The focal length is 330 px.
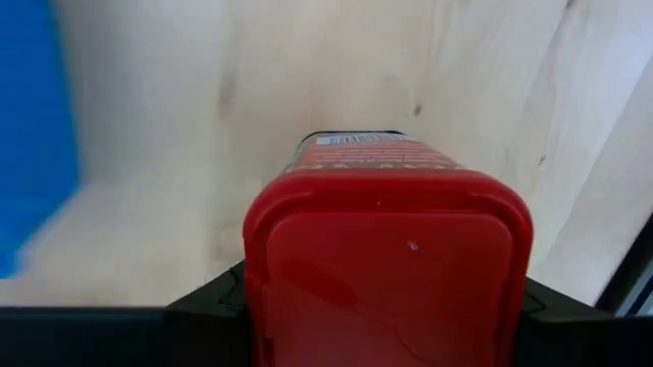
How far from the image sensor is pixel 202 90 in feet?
0.50

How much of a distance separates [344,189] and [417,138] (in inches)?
4.63

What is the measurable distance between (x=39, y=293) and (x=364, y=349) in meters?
0.22

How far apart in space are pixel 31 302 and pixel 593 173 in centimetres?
32.2

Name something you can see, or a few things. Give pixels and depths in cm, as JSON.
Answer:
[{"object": "red tin", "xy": [388, 256], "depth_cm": 5.4}]

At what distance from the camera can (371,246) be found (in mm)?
54

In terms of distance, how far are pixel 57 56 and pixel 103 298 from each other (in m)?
0.13

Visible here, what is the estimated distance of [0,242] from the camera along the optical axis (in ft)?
0.37

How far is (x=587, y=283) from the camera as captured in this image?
0.20 metres

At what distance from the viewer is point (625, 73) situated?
0.497 feet

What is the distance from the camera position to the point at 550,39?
0.15m

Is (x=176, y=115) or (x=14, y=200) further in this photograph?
(x=176, y=115)

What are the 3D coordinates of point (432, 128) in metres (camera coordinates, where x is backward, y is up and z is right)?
(-0.159, 0.028, 0.050)

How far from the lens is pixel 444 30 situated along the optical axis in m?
0.14

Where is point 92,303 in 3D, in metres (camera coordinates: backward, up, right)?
(-0.194, -0.069, -0.141)

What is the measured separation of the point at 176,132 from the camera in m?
0.16

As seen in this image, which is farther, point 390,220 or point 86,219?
point 86,219

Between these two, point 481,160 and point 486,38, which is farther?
point 481,160
